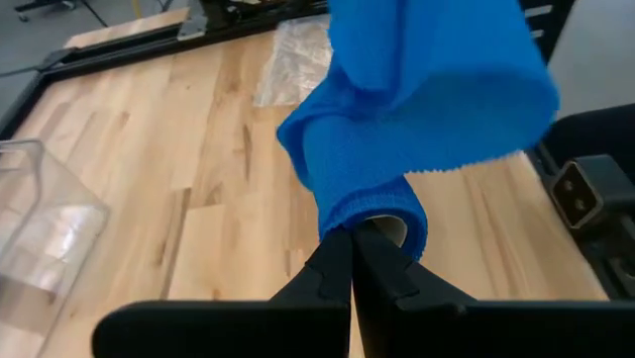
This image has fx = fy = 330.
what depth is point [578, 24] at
Around 165.6 centimetres.
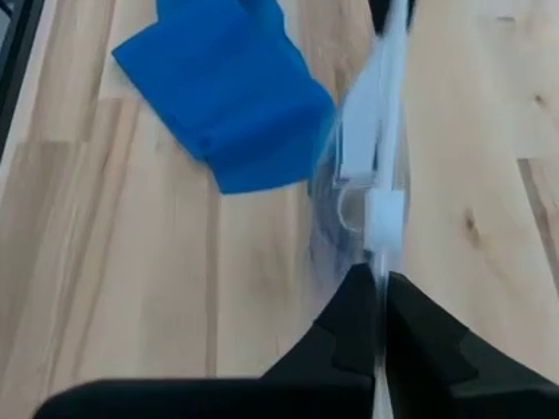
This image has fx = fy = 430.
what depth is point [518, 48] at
Around 33.8 centimetres.
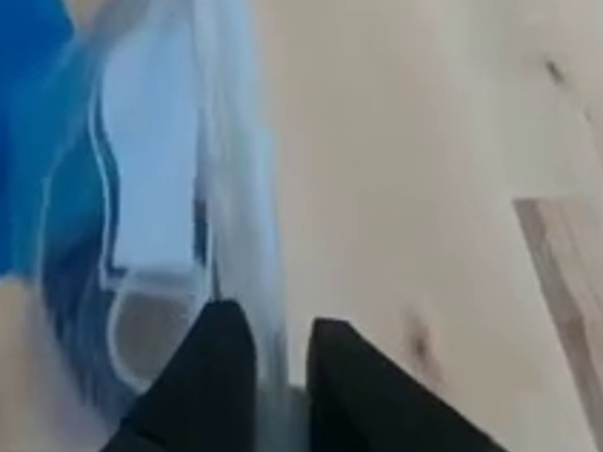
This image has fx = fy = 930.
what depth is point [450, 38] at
Around 38.1 centimetres.
